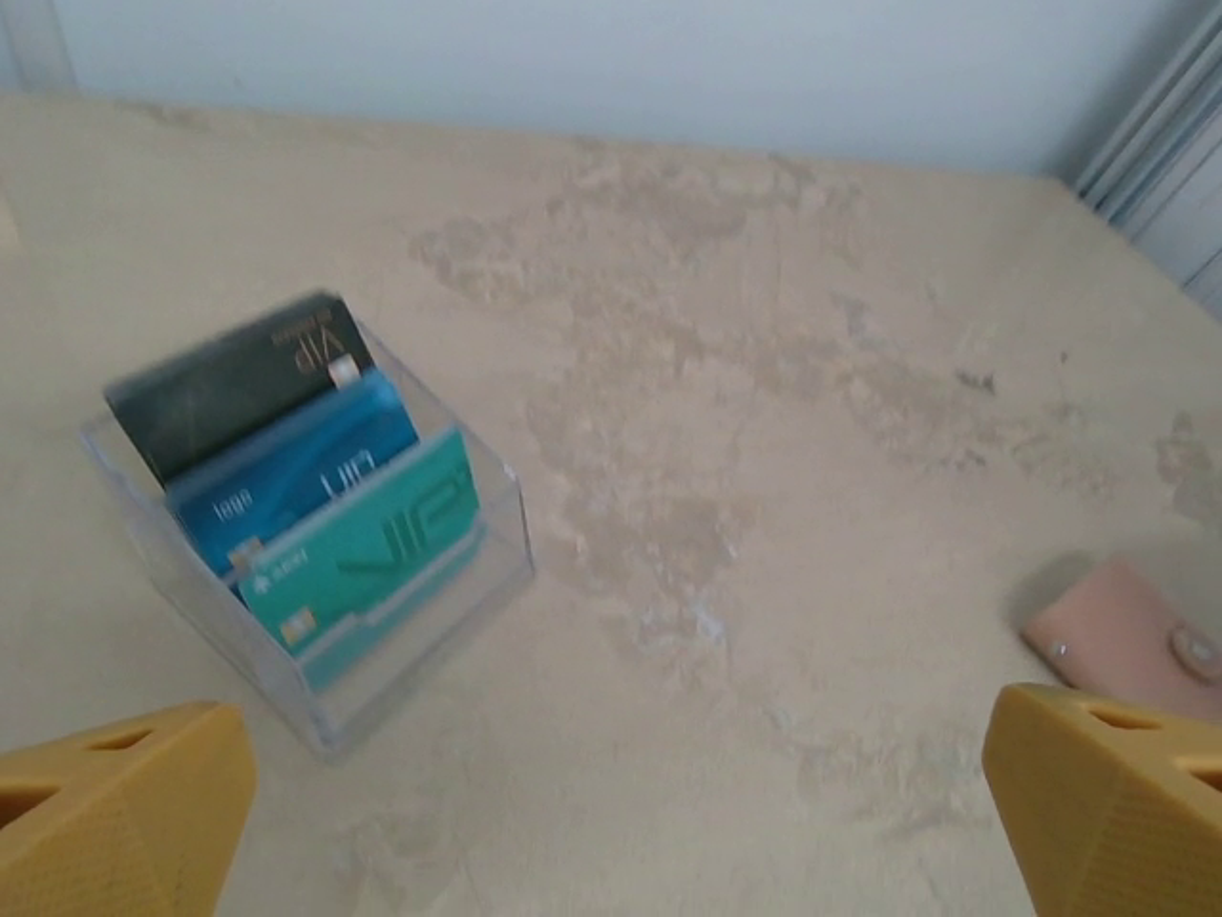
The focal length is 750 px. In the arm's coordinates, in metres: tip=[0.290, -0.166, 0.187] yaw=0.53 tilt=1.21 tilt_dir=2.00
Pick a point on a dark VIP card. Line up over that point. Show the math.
Dark VIP card: pixel (184, 409)
Spot straight below the gripper: below the picture
Gap right in the picture ≈ -0.113 m
Gap up in the picture ≈ 0.131 m
Picture right, in the arm's axes = (cos(yaw), sin(yaw)) = (cos(0.53), sin(0.53)) = (0.863, 0.506)
Picture up, in the arm's axes = (-sin(yaw), cos(yaw)) = (-0.506, 0.863)
Move = gap right × picture right + gap up × picture up = -0.113 × (0.863, 0.506) + 0.131 × (-0.506, 0.863) = (-0.164, 0.056) m
Target = tip + move = (0.290, -0.166) + (-0.164, 0.056) = (0.126, -0.110) m
Distance to move = √((-0.164)² + 0.056²) = 0.173 m
Already lined up (within 0.02 m)? 0.173 ≥ 0.02, so no
